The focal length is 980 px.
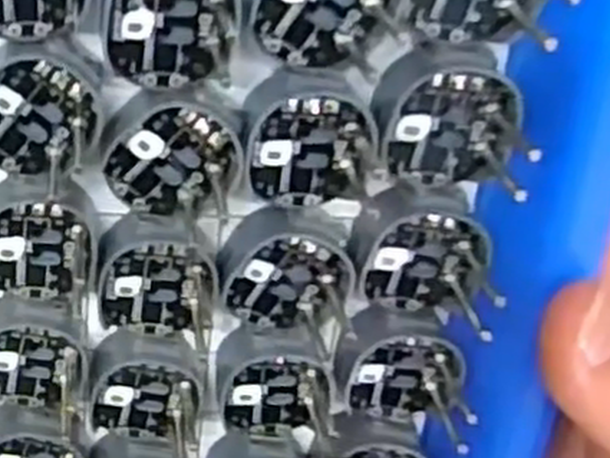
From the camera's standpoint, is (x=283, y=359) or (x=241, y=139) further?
(x=283, y=359)

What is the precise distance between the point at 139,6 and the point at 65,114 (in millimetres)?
26

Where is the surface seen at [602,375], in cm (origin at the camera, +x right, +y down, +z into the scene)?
(5.4, 2.8, 20.6)

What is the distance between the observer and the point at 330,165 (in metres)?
0.207

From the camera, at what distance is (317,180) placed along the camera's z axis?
20.8cm

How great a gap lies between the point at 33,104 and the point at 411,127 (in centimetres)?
7.5

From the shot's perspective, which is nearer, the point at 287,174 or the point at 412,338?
the point at 287,174

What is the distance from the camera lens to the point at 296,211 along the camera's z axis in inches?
8.31

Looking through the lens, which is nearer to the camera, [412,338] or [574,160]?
[574,160]

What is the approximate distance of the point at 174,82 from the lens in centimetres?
19.2

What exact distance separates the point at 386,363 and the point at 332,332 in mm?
17

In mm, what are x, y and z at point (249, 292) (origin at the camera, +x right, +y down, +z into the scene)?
(-13, 14, 217)

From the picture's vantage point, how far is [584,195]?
0.204 meters

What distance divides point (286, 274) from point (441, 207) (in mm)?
34

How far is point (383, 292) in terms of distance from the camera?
22.4 centimetres

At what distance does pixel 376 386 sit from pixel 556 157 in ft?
0.218

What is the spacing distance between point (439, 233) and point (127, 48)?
3.05 inches

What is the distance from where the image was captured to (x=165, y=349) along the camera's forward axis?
0.220 m

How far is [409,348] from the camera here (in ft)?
0.762

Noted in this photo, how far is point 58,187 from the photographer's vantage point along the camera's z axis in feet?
0.649

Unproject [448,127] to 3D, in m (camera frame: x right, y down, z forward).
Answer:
(0.027, -0.020, 0.209)
